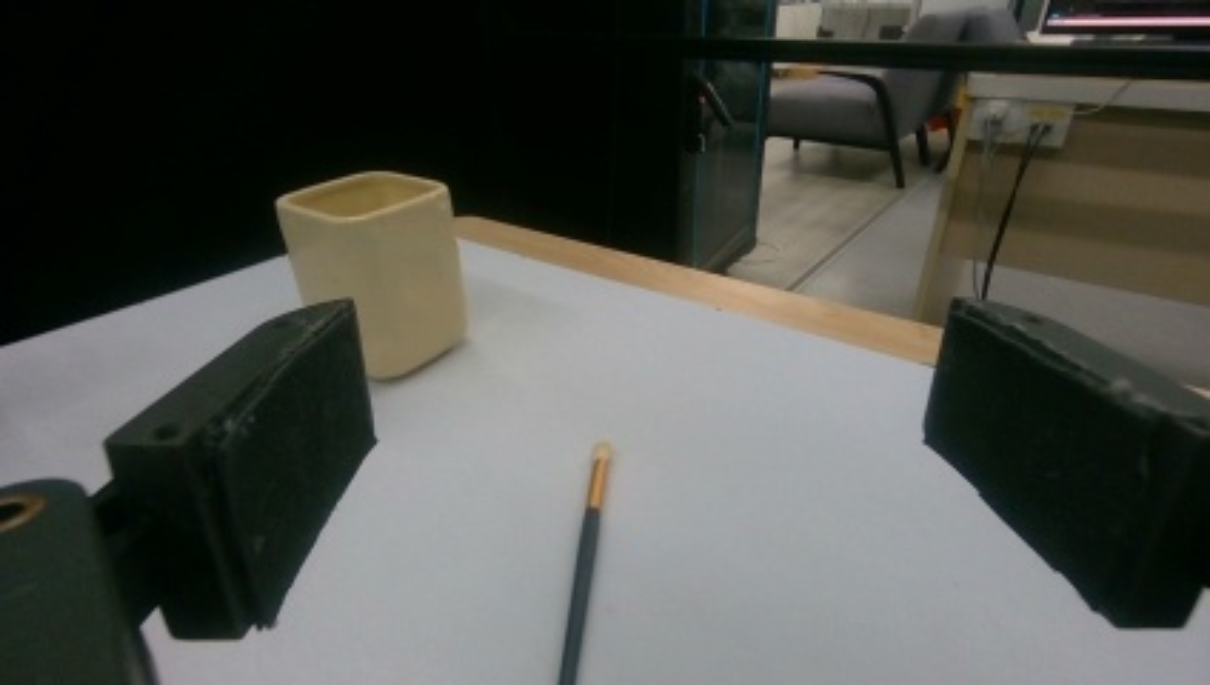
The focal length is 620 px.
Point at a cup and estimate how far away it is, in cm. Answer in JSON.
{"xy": [366, 221], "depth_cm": 34.0}
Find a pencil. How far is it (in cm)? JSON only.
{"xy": [603, 452], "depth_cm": 32.2}
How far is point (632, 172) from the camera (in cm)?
156.3
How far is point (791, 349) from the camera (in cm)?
42.1
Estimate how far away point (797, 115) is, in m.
3.250
